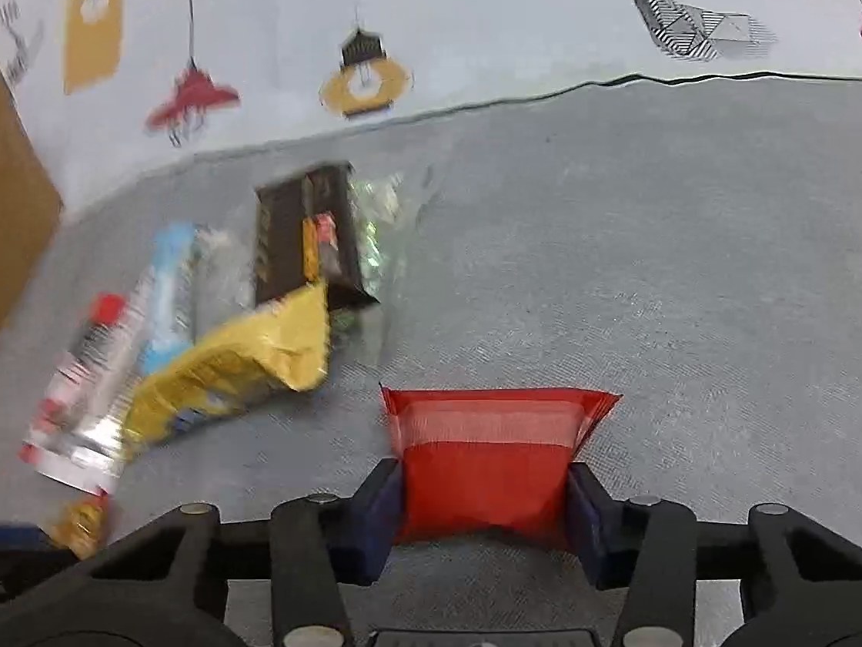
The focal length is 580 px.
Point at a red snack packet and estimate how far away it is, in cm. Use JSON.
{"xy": [487, 456], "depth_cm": 13.6}
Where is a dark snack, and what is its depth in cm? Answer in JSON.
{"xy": [307, 226], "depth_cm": 23.7}
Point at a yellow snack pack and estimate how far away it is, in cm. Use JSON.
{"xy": [273, 348], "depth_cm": 17.2}
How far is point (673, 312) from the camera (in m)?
0.22
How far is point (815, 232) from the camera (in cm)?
24.2
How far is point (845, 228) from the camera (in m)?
0.24
